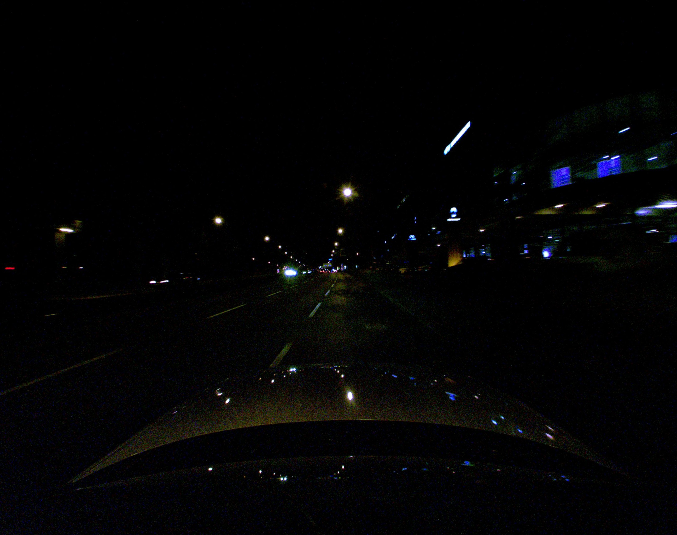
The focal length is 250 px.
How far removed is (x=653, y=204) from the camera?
21450 millimetres

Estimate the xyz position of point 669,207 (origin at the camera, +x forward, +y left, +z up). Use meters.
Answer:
(22.41, -28.84, 5.16)

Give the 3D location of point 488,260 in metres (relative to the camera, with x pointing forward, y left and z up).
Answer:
(21.02, -12.01, 0.47)

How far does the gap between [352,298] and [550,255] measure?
9.38 meters

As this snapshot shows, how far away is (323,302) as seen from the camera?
1109 centimetres

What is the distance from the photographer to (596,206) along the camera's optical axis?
21.5 metres

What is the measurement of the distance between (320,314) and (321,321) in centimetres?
110

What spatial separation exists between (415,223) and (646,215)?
2512 cm

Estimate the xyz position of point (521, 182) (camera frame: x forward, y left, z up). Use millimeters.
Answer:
(4998, -3525, 1615)

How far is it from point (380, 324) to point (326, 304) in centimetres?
420

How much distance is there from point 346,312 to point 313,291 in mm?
7627

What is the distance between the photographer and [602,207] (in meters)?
21.7

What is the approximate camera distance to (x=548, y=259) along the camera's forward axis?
11.4 metres

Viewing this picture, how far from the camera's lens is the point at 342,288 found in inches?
715

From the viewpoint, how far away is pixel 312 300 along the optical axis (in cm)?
1192

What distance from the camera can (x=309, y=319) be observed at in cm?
762

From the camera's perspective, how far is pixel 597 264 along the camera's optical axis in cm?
1007
